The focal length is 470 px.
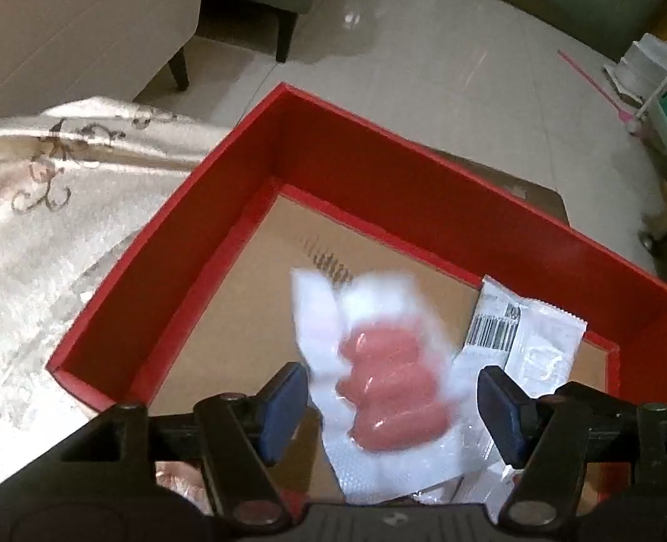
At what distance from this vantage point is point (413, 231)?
11.01 inches

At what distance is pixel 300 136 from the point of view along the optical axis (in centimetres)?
25.8

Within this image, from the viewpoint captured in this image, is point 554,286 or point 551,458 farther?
point 554,286

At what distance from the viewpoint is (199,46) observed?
80.0cm

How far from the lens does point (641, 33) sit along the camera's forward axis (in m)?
1.34

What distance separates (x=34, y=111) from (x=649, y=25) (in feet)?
6.34

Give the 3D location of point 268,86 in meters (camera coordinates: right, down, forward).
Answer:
(-0.123, -0.329, 0.790)

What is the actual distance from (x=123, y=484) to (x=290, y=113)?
219mm

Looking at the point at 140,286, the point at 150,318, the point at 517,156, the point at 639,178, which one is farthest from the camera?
the point at 639,178

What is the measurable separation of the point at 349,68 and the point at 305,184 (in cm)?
70.4

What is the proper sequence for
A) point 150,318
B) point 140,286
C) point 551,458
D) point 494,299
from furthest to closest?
point 494,299 → point 150,318 → point 140,286 → point 551,458

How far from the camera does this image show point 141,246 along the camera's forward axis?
0.534 ft

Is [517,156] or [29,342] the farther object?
[517,156]

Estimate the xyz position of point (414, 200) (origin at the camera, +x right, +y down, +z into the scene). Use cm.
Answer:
(4.6, -4.0, 26.2)

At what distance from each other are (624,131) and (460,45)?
0.54 m

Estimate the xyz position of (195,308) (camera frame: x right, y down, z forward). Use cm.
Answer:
(-7.0, 1.9, 23.0)

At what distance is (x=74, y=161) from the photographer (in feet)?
0.84

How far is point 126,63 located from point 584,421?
0.57m

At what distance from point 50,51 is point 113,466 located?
0.40 meters

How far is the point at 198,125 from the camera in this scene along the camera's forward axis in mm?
292

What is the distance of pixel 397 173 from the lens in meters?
0.25

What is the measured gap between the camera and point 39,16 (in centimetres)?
27.9
